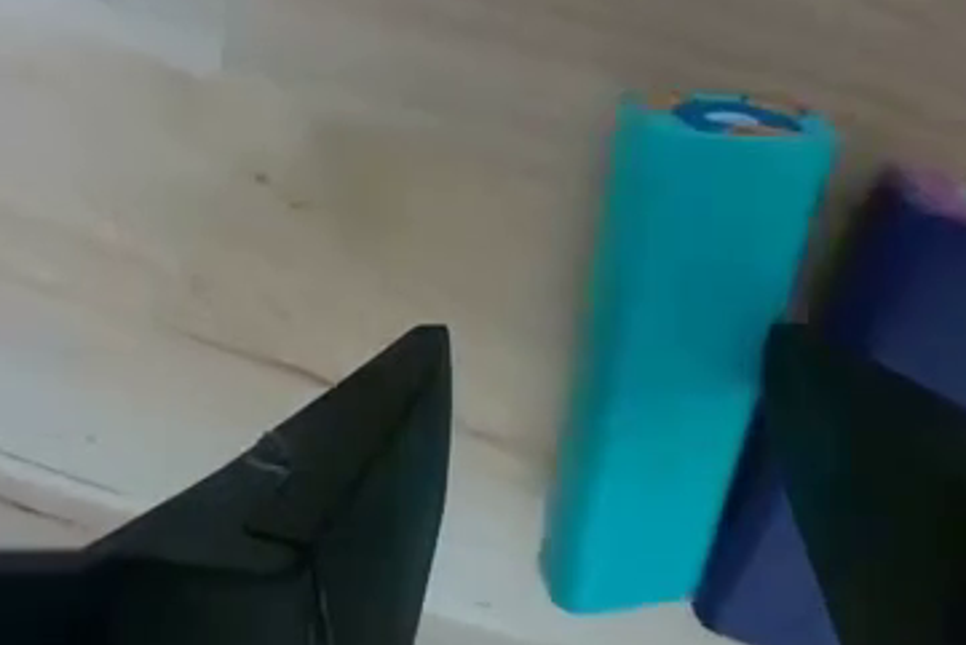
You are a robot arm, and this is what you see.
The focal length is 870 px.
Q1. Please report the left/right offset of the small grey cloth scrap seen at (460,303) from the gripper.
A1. I don't see the small grey cloth scrap anywhere in the frame.

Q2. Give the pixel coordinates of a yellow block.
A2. I can't spot any yellow block.

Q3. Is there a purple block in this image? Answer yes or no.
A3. Yes

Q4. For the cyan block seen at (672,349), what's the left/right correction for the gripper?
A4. 0.5 cm to the right

